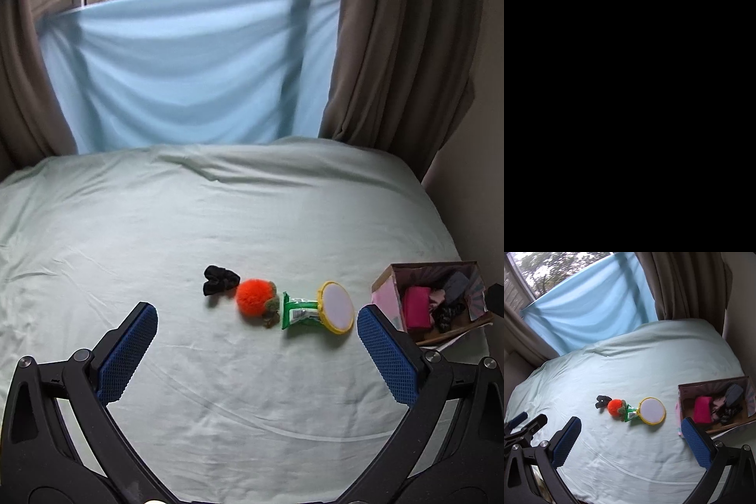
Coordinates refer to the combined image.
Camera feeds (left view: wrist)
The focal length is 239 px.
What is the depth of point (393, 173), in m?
0.717
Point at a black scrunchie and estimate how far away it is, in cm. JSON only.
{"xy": [220, 280], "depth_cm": 45.5}
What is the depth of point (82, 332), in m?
0.371
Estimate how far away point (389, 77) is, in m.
0.565
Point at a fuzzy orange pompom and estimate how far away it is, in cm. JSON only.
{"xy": [254, 297], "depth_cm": 42.5}
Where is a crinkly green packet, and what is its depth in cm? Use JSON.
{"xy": [299, 315], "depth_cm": 40.9}
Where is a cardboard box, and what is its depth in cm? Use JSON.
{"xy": [386, 280], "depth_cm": 41.8}
